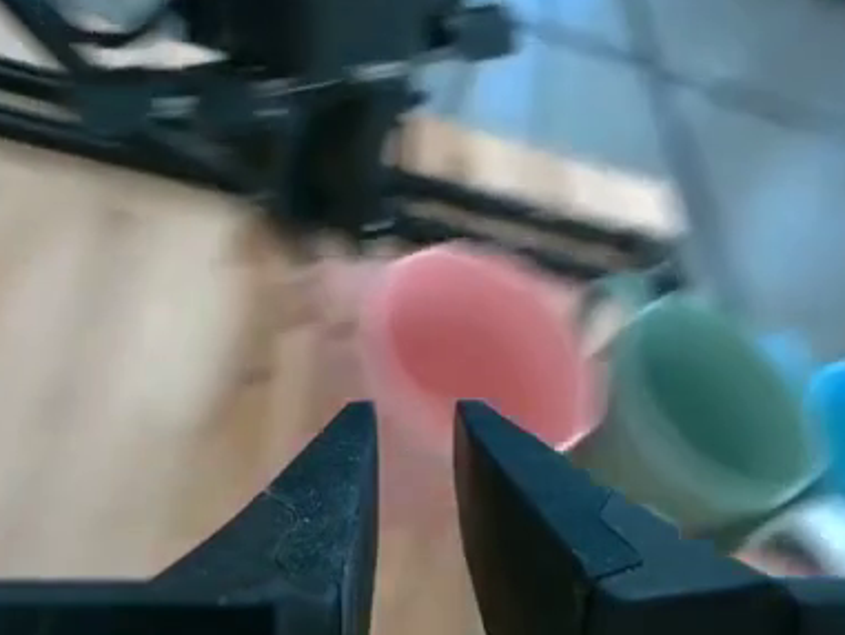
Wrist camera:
jaw tips to the pink mug at x=471, y=345 forward along the gripper's pointing direction:
16.5 centimeters
the pink mug at x=471, y=345 left-right offset relative to the gripper:
right by 3.3 centimeters
